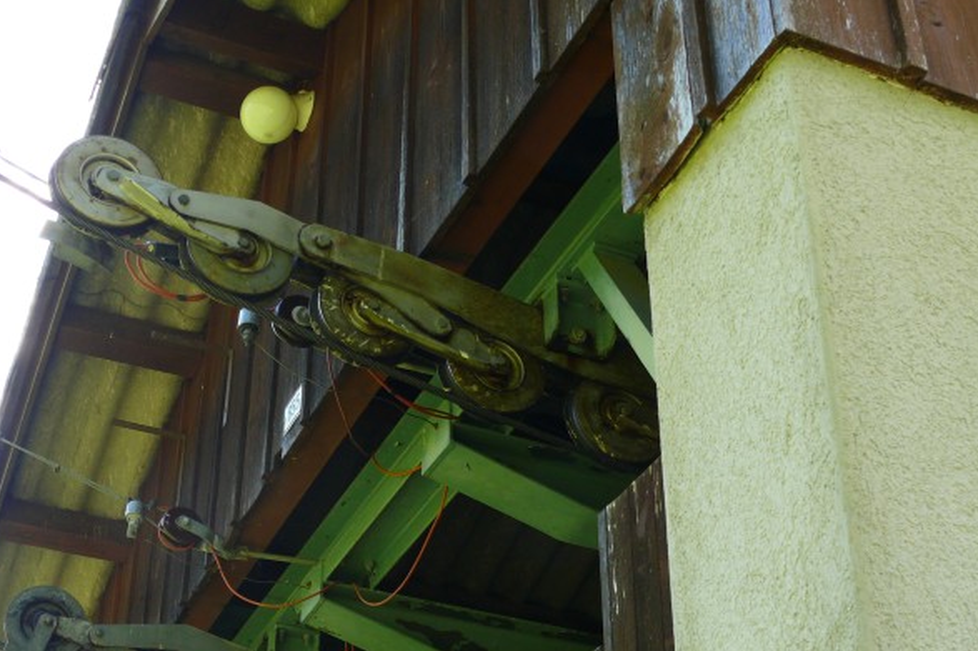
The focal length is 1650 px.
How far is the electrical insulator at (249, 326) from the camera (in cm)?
380.7
